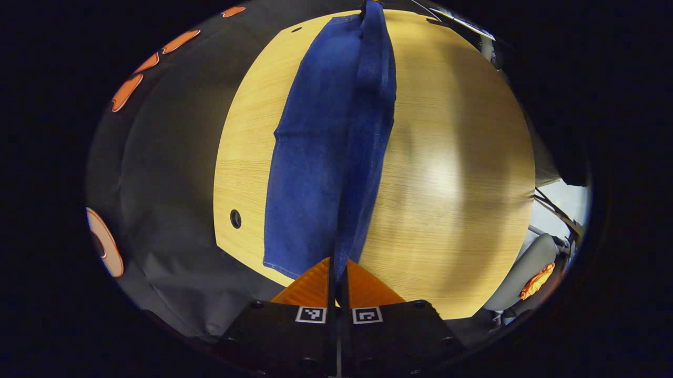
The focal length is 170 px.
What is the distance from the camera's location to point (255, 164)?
0.38m

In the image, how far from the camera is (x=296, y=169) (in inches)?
12.18

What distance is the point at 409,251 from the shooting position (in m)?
0.23

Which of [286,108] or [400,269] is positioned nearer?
[400,269]

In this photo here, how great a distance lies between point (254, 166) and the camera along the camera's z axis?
0.38 meters

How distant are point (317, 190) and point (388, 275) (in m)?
0.21

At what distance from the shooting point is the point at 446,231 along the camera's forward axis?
20.5cm

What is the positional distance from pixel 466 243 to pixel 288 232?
0.32 metres

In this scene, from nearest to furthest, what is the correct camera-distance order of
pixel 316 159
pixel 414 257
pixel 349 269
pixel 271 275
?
pixel 349 269, pixel 414 257, pixel 316 159, pixel 271 275

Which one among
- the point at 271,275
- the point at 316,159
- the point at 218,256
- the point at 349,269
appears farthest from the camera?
the point at 218,256

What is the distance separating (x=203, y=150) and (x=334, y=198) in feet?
1.64

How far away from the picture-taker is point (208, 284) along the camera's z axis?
1.333ft

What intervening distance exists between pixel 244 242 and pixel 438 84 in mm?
616

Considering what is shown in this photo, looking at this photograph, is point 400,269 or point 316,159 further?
point 316,159

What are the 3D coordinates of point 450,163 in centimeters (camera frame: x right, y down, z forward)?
(16.8, -4.8, 20.3)

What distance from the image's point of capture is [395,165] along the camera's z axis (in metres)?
0.24

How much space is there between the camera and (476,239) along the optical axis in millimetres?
183

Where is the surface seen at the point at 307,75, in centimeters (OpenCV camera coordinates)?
(-6.6, -31.0, 29.8)

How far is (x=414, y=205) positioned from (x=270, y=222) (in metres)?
0.29

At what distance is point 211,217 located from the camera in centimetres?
49.3

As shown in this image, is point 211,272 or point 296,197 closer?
point 296,197

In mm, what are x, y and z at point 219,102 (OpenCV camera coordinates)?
(-419, -371, 414)

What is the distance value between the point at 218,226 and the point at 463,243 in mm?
665
